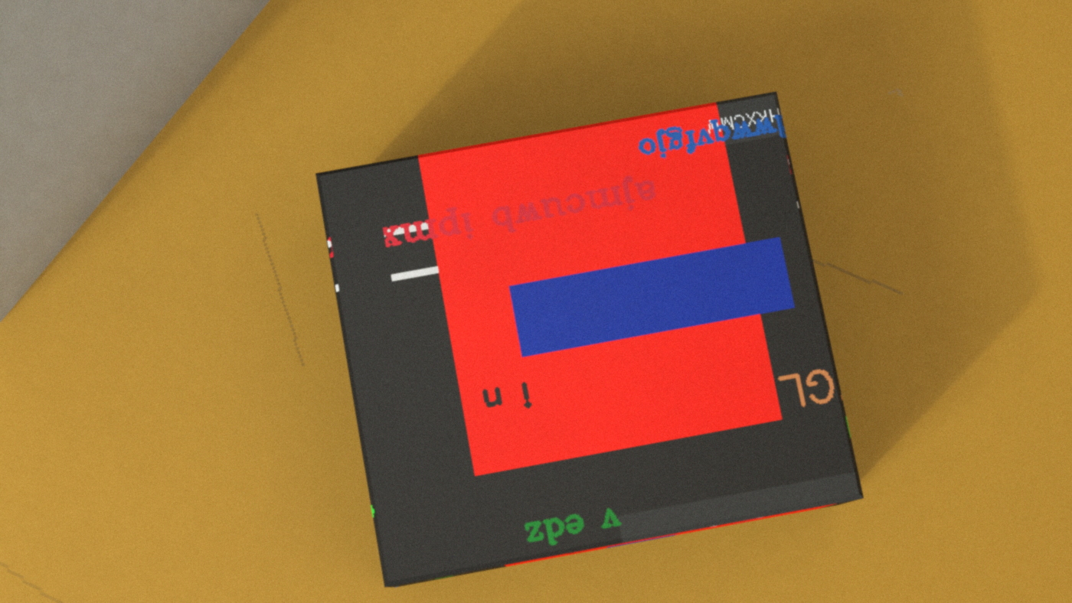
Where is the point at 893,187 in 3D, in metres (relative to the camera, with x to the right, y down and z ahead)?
(0.070, -0.022, 0.335)

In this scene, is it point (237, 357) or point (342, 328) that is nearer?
point (342, 328)

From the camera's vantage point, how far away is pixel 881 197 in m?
0.334

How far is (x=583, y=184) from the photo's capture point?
30.6 cm

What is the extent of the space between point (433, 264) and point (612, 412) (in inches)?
1.62

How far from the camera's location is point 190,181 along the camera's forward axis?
335 millimetres

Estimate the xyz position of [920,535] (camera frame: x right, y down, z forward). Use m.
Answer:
(0.073, 0.044, 0.324)

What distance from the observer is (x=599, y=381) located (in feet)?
0.986

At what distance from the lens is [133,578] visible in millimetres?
322

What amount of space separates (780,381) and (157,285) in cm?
12.1

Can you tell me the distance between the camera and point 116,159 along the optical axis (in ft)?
1.070

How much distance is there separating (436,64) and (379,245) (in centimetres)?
5.1

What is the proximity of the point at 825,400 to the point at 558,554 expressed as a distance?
2.12 inches

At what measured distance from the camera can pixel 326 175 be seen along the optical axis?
1.006ft

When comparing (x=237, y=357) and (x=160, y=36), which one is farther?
(x=237, y=357)

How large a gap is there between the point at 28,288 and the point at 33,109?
0.060m

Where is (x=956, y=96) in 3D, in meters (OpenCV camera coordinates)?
(0.083, -0.041, 0.338)

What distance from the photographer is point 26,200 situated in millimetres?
302

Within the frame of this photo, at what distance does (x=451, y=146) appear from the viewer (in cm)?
33.6
